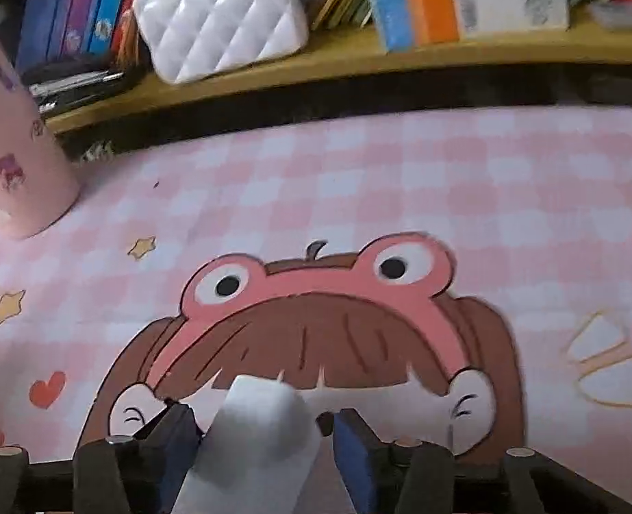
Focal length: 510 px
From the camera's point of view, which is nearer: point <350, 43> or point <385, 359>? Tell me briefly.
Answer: It looks like point <385, 359> is nearer.
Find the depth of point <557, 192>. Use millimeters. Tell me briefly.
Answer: Its depth is about 272 millimetres.
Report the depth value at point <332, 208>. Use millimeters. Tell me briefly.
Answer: Approximately 306 millimetres.
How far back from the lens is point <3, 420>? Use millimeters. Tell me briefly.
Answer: About 242 millimetres from the camera.
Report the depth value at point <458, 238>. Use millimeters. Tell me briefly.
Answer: Around 264 millimetres.
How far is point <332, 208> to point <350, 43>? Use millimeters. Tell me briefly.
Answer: Approximately 164 millimetres.
